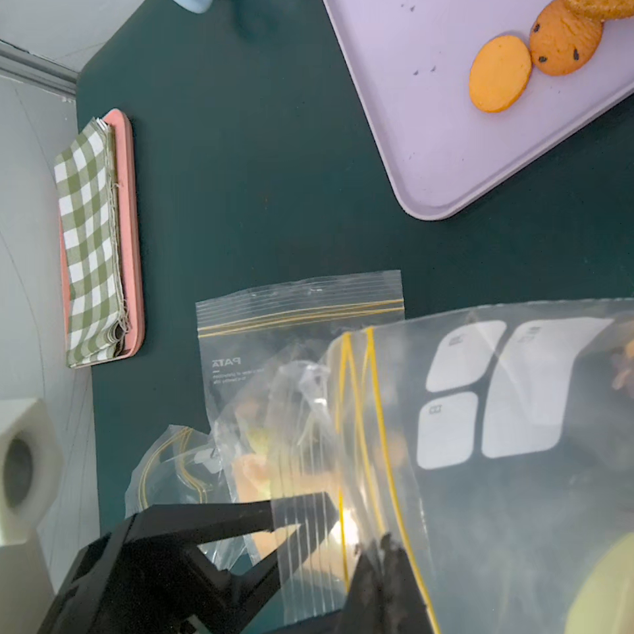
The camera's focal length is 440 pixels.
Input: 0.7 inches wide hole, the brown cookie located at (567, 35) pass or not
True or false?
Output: false
